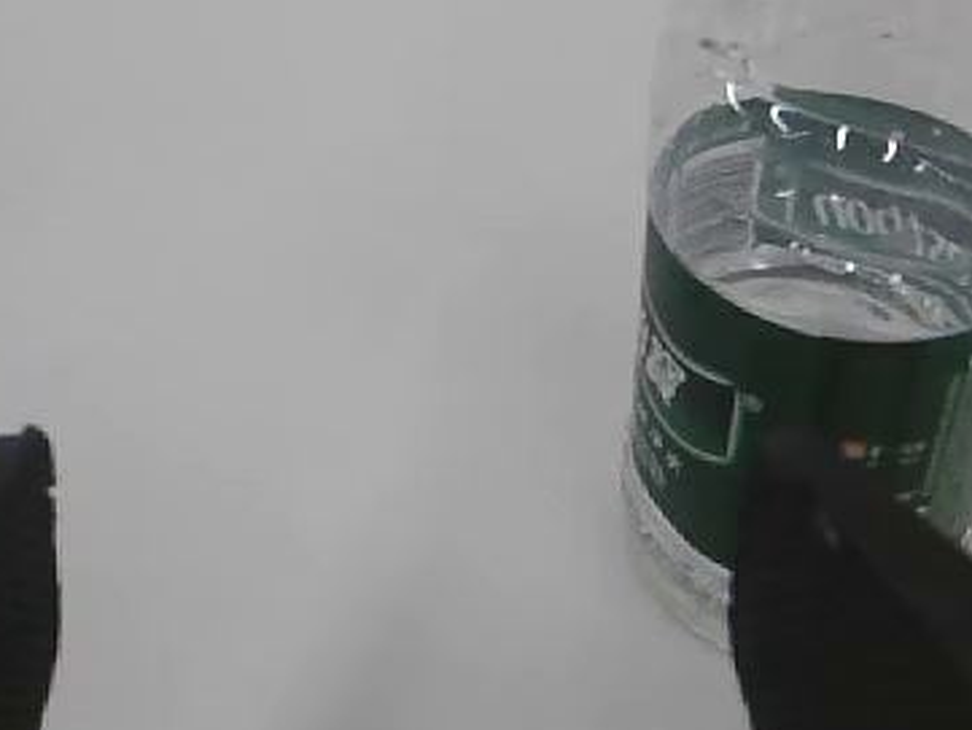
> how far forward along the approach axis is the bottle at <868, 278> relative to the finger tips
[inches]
Approx. 2.2in.
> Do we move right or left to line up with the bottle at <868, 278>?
Right.
